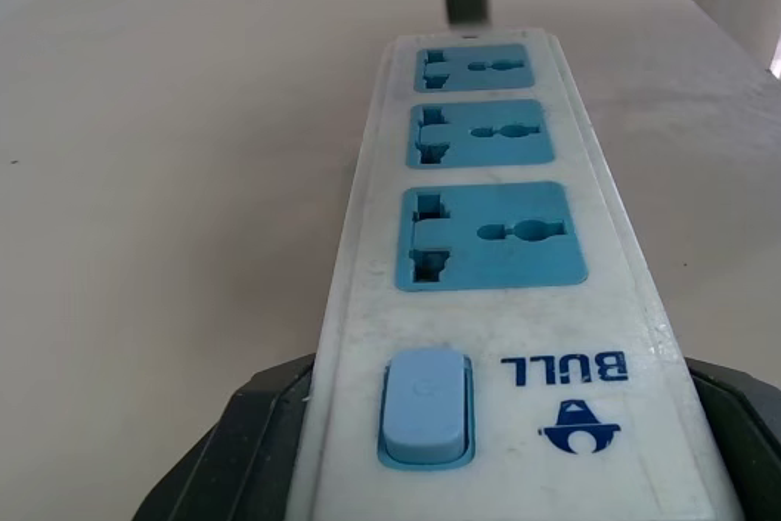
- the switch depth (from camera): 8 centimetres.
